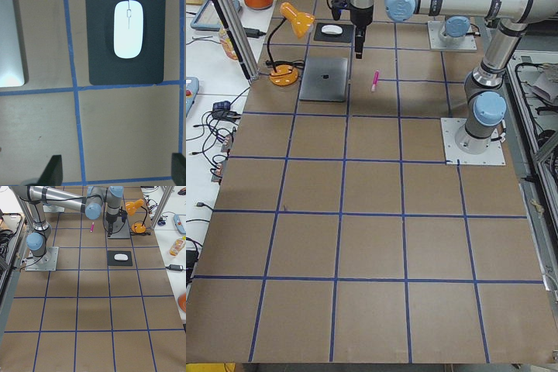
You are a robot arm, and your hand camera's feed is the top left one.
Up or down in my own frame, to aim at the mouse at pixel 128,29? Up.
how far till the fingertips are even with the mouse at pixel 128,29 22.6 centimeters.
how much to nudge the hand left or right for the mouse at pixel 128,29 Right 4.0 centimeters.
